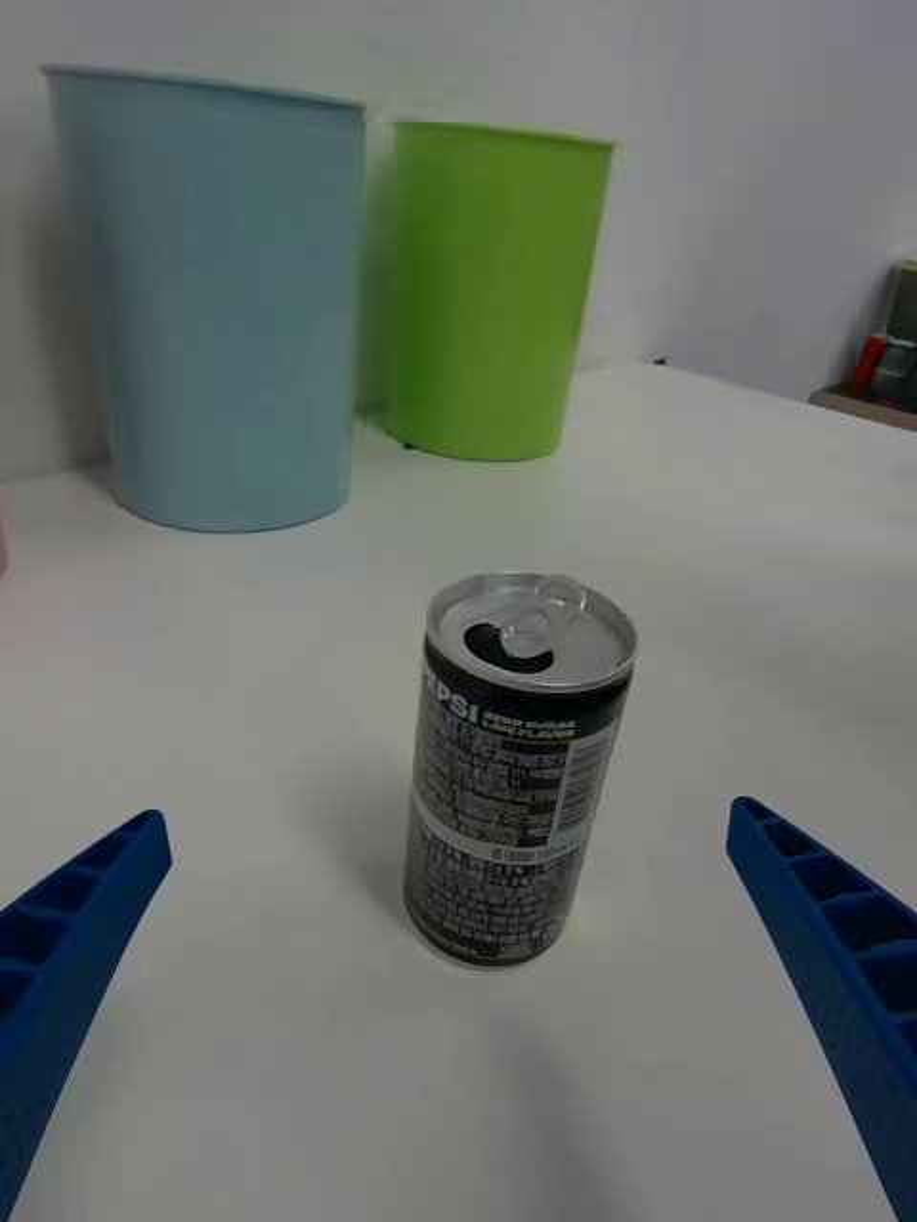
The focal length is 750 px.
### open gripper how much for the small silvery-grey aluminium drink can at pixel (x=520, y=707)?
Looks like 5 cm.

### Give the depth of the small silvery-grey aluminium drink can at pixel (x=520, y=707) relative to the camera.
I'd say 17 cm.

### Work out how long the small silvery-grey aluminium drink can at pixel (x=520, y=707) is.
I'd say 11 cm.

